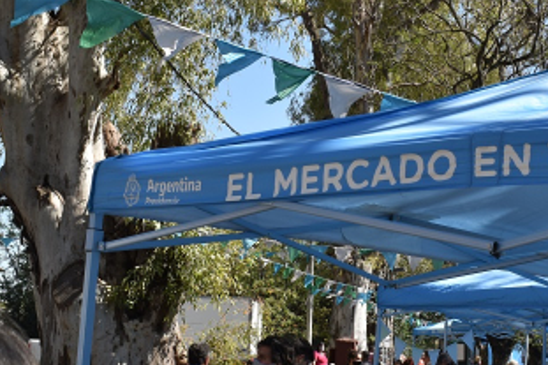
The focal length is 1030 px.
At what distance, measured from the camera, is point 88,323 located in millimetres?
5538

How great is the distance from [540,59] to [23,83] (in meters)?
8.64

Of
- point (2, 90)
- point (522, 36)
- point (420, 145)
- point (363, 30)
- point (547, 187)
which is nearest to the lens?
point (420, 145)

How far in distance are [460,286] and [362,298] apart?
12319 millimetres

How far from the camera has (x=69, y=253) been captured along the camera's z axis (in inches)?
519

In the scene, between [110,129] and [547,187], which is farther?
[110,129]

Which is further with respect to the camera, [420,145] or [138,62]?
[138,62]

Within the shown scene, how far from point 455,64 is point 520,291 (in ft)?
37.9

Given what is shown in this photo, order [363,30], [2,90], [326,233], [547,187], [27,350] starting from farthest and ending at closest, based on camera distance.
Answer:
[363,30], [2,90], [326,233], [547,187], [27,350]

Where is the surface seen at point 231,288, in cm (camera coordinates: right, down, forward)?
(-67, 168, 1648)

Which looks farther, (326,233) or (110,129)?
(110,129)

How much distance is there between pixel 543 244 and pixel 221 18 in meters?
11.1

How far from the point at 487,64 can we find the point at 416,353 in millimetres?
30325

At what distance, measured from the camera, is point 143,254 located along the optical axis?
1402 centimetres

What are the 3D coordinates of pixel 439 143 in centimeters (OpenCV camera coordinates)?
(61, -14, 380)

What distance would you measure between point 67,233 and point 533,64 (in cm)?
873

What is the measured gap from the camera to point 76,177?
13354mm

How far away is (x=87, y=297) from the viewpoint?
5483mm

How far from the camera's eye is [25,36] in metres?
13.2

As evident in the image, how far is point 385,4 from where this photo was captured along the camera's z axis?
2137cm

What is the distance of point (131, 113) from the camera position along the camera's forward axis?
15.5m

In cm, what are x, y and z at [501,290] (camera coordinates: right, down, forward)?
(247, 116, 1101)

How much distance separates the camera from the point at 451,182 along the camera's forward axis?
12.2 ft
